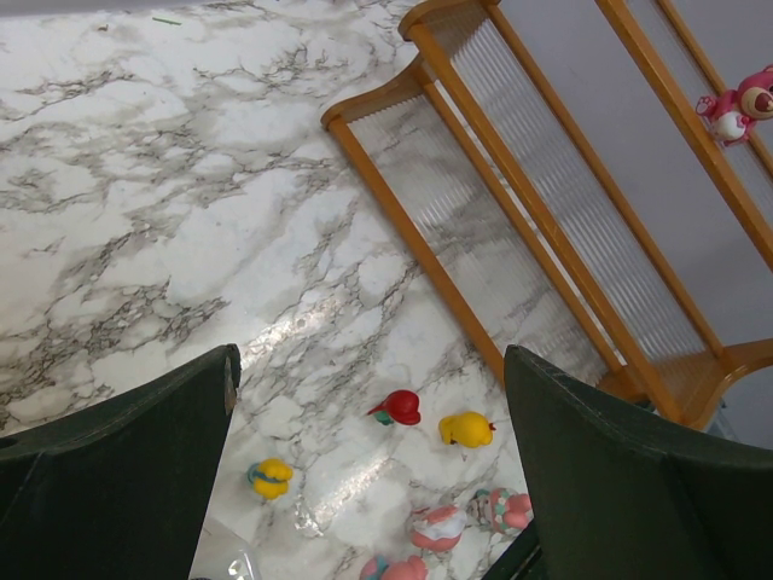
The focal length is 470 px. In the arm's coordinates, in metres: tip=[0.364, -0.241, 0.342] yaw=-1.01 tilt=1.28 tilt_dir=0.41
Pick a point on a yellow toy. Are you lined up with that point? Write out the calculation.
Yellow toy: pixel (468, 429)
Where the gripper would land if lowered vertically: (217, 436)
Error right in the image ≈ 0.237 m
Error up in the image ≈ 0.013 m
Image right, in the arm's axes = (cos(yaw), sin(yaw)) = (cos(-1.01), sin(-1.01)) = (0.532, -0.847)
Image up, in the arm's axes = (-sin(yaw), cos(yaw)) = (0.847, 0.532)
Move = error right × image right + error up × image up = 0.237 × (0.532, -0.847) + 0.013 × (0.847, 0.532) = (0.137, -0.194) m
Target = tip + move = (0.364, -0.241) + (0.137, -0.194) = (0.501, -0.435) m
Distance to move = √(0.137² + (-0.194)²) = 0.237 m
Lined up (within 0.02 m)? 0.237 ≥ 0.02, so no
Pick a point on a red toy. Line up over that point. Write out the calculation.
Red toy: pixel (399, 407)
Where the gripper would land if lowered vertically: (217, 436)
Error right in the image ≈ 0.158 m
Error up in the image ≈ 0.030 m
Image right, in the arm's axes = (cos(yaw), sin(yaw)) = (cos(-1.01), sin(-1.01)) = (0.532, -0.847)
Image up, in the arm's axes = (-sin(yaw), cos(yaw)) = (0.847, 0.532)
Move = error right × image right + error up × image up = 0.158 × (0.532, -0.847) + 0.030 × (0.847, 0.532) = (0.109, -0.118) m
Target = tip + move = (0.364, -0.241) + (0.109, -0.118) = (0.473, -0.359) m
Distance to move = √(0.109² + (-0.118)²) = 0.161 m
Lined up before the move (within 0.02 m)? 0.161 ≥ 0.02, so no
